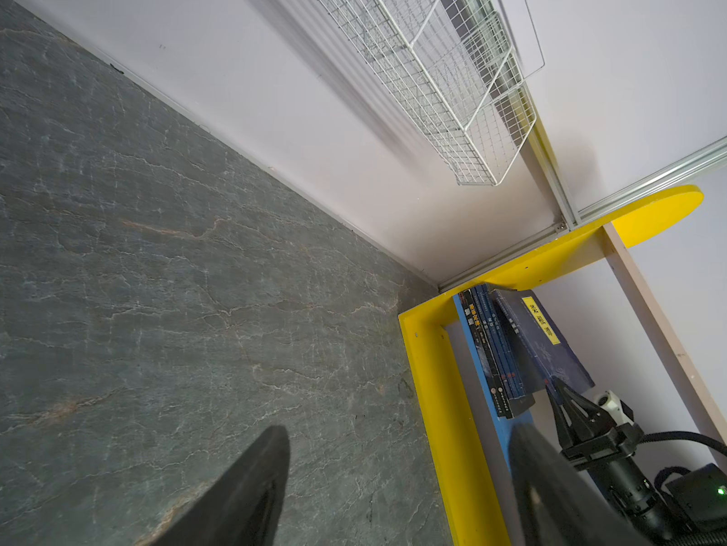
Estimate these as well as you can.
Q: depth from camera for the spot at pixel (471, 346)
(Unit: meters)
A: 0.532 m
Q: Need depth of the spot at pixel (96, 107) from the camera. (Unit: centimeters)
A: 36.8 cm
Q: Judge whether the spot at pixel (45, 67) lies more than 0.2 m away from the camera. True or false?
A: true
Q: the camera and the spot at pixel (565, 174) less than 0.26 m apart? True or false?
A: false
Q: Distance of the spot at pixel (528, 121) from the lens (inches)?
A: 19.0 in
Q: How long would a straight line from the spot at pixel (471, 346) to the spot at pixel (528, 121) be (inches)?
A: 14.6 in
